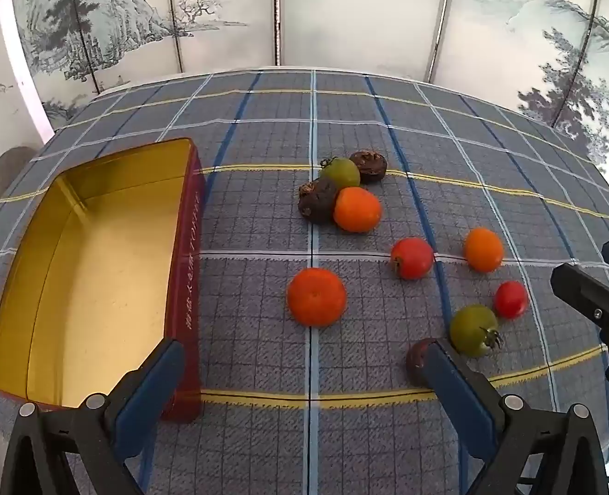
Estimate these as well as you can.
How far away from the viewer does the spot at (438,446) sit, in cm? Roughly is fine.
13 cm.
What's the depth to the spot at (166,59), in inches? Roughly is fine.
35 in.
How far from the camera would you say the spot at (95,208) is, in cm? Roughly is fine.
25 cm.
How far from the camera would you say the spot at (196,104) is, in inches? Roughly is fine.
15 in.
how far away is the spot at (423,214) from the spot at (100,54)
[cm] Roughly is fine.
145 cm.
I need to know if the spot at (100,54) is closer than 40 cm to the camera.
No.
